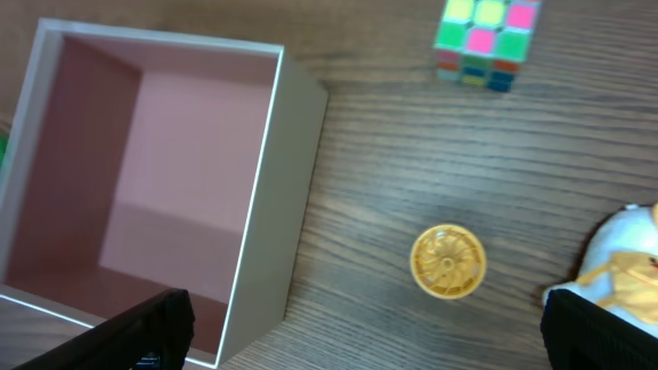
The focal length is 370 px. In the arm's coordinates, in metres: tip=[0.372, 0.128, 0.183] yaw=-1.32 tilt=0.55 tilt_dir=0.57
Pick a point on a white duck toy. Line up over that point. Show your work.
White duck toy: pixel (652, 246)
Spot straight below the gripper: (410, 243)
Offset right in the picture ≈ 0.142 m
Offset up in the picture ≈ 0.006 m
Picture right, in the arm's axes = (cos(yaw), sin(yaw)) = (cos(-1.32), sin(-1.32)) = (0.248, -0.969)
Picture up, in the arm's axes = (-sin(yaw), cos(yaw)) = (0.969, 0.248)
Move = offset right * picture right + offset up * picture up = 0.142 * (0.248, -0.969) + 0.006 * (0.969, 0.248) = (0.041, -0.136) m
New position = tip + move = (0.372, 0.128) + (0.041, -0.136) = (0.413, -0.008) m
Distance to move = sqrt(0.041^2 + (-0.136)^2) = 0.142 m
Already lined up (within 0.02 m)? 0.142 >= 0.02, so no
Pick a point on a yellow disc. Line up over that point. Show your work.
Yellow disc: pixel (447, 254)
Spot straight below the gripper: (410, 243)
Offset right in the picture ≈ 0.027 m
Offset up in the picture ≈ -0.004 m
Picture right, in the arm's axes = (cos(yaw), sin(yaw)) = (cos(-1.32), sin(-1.32)) = (0.248, -0.969)
Picture up, in the arm's axes = (-sin(yaw), cos(yaw)) = (0.969, 0.248)
Move = offset right * picture right + offset up * picture up = 0.027 * (0.248, -0.969) + (-0.004) * (0.969, 0.248) = (0.003, -0.027) m
New position = tip + move = (0.372, 0.128) + (0.003, -0.027) = (0.375, 0.101) m
Distance to move = sqrt(0.003^2 + (-0.027)^2) = 0.027 m
Already lined up (within 0.02 m)? 0.027 >= 0.02, so no
